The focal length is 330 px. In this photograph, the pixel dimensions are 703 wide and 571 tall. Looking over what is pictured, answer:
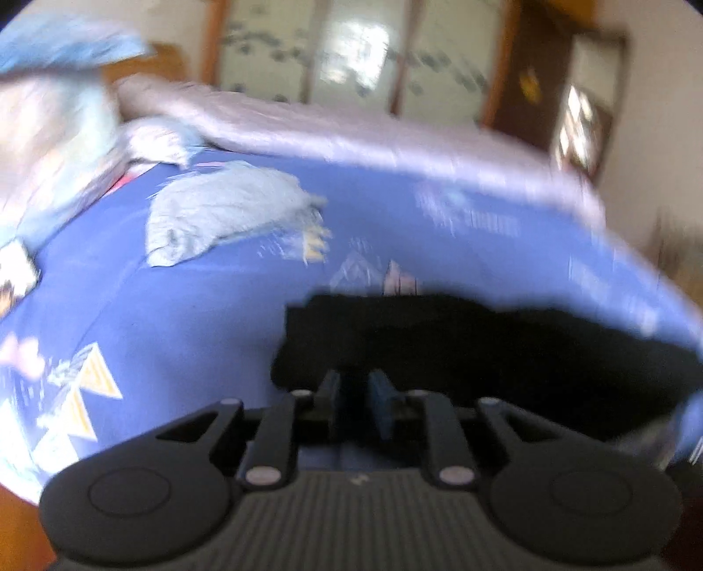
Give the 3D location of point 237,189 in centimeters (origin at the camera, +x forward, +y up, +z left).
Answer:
(51.9, 19.8, 21.5)

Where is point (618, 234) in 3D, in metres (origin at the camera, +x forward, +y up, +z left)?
(1.712, 0.468, -1.785)

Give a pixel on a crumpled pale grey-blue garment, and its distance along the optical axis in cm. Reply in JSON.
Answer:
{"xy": [220, 215], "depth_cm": 45.2}

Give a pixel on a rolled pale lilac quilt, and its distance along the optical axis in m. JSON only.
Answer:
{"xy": [374, 149], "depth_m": 0.925}

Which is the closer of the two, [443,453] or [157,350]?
[443,453]

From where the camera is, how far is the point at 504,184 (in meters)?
1.004

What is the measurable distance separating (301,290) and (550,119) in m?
3.019

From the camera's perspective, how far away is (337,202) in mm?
658

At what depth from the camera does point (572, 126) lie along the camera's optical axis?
2.302 meters

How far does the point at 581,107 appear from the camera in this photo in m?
2.177

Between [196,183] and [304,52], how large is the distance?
189.3 cm

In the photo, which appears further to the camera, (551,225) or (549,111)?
(549,111)

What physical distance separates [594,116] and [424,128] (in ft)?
7.652

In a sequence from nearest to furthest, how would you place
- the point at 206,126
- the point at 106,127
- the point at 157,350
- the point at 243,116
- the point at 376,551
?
the point at 376,551 → the point at 157,350 → the point at 106,127 → the point at 206,126 → the point at 243,116

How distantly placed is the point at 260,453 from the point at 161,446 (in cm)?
2.5

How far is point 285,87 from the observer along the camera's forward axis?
185.3 cm

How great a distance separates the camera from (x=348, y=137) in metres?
0.985

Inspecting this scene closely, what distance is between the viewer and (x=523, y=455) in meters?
0.061

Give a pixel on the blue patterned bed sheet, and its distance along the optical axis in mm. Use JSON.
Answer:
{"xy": [185, 334], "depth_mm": 301}

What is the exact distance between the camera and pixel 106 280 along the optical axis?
1.097 feet
